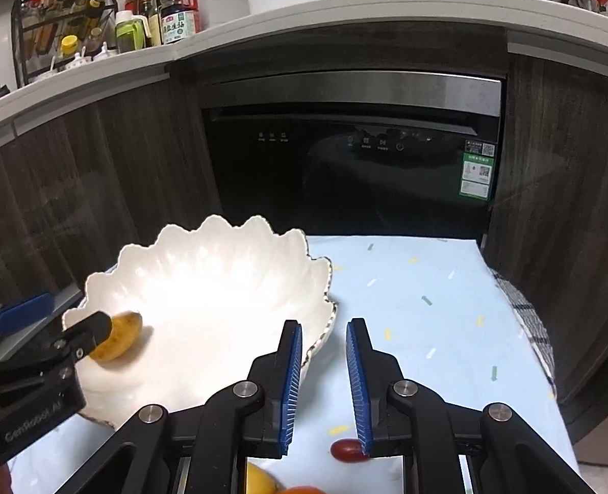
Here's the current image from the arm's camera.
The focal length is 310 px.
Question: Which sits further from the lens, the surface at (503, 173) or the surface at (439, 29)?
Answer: the surface at (503, 173)

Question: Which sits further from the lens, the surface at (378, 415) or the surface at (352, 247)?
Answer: the surface at (352, 247)

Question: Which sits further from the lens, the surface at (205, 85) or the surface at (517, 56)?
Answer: the surface at (205, 85)

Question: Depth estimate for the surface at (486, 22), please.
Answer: 10.0 in

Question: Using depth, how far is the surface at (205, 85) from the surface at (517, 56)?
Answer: 22.4 in

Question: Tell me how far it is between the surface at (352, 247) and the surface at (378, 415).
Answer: 13.7 in

